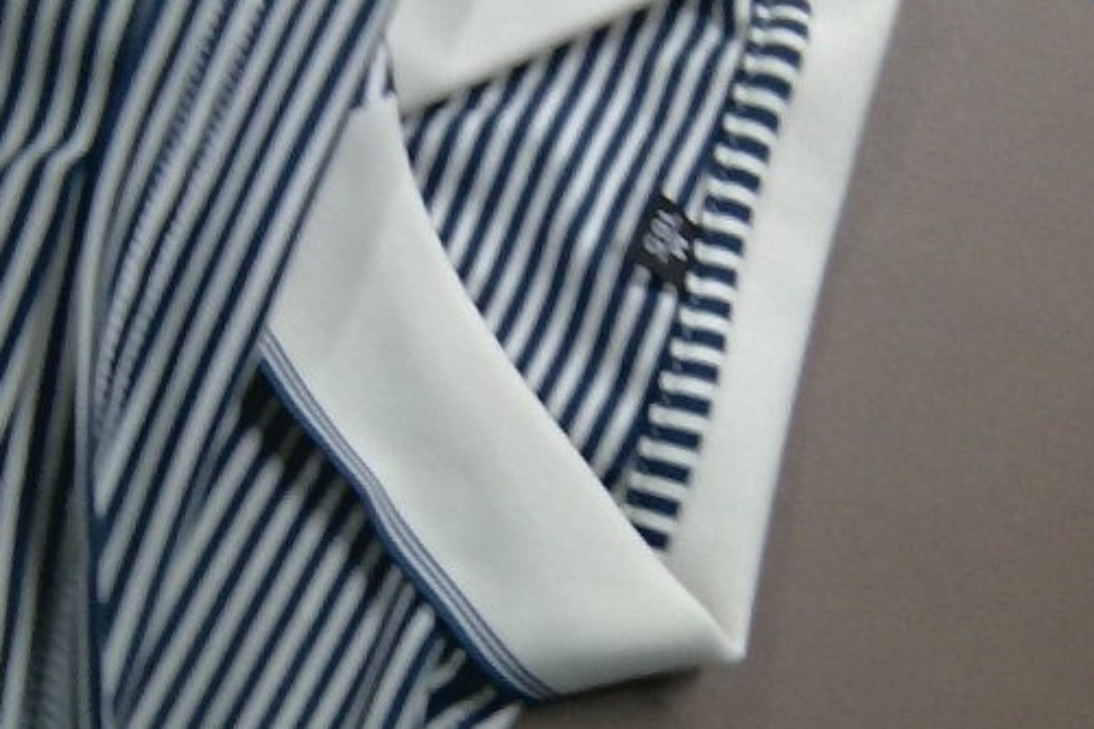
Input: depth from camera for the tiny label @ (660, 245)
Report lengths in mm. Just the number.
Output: 201
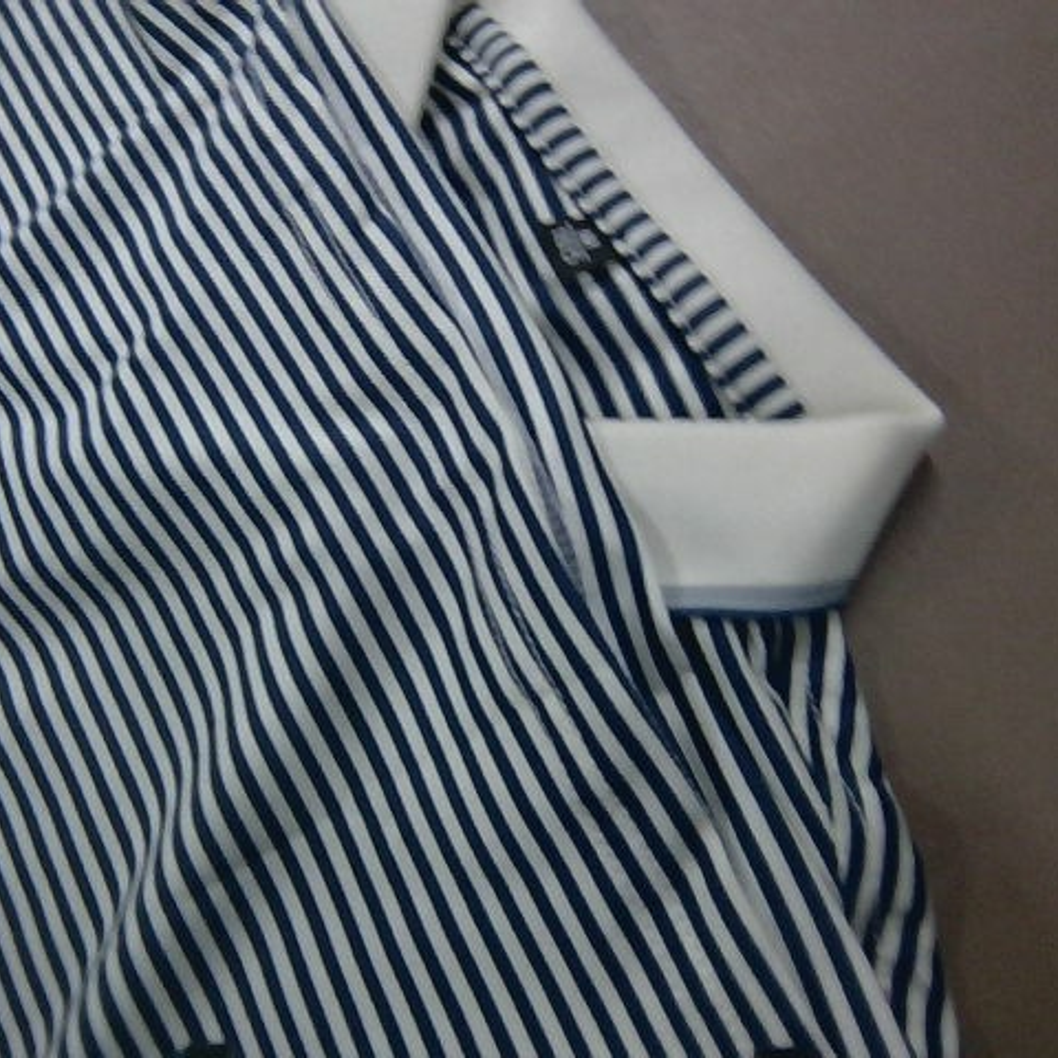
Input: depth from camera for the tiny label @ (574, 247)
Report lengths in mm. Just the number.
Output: 222
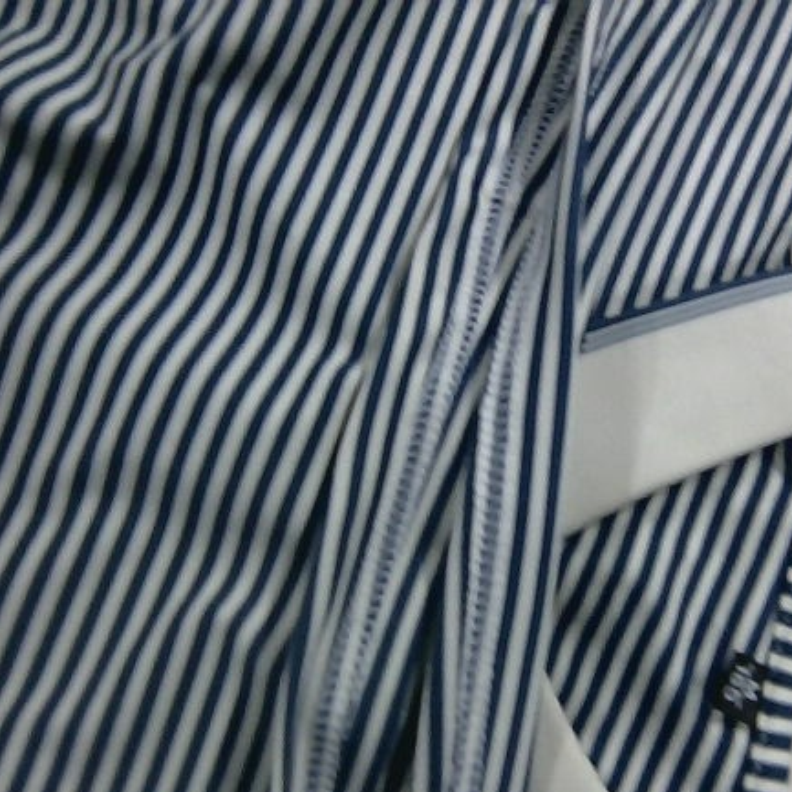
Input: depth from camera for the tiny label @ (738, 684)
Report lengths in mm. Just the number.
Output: 194
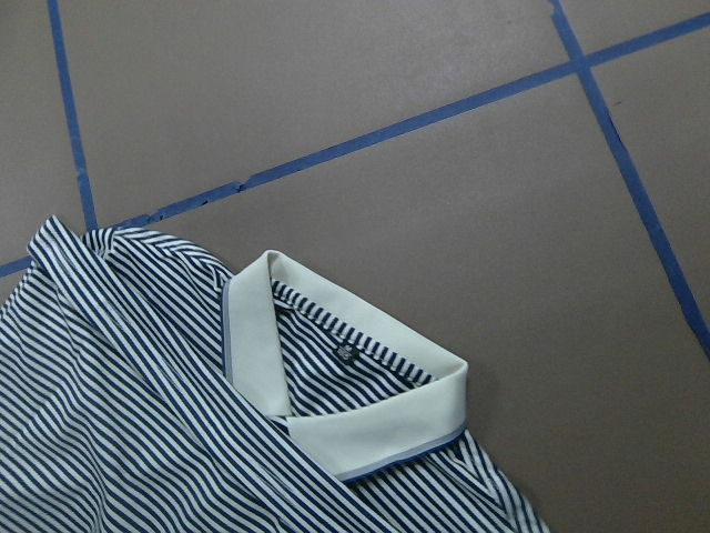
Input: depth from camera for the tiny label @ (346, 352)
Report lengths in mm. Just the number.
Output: 346
